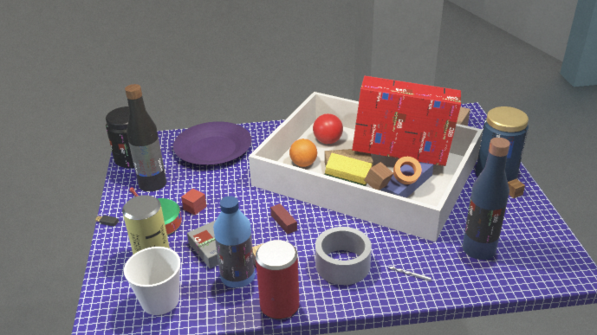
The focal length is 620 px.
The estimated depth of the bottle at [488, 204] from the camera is 103.4 centimeters.
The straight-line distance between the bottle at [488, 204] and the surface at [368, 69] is 194.5 centimeters.
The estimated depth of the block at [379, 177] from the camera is 119.7 centimeters.
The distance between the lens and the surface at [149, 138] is 122.5 centimeters.
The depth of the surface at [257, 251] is 96.3 centimeters.
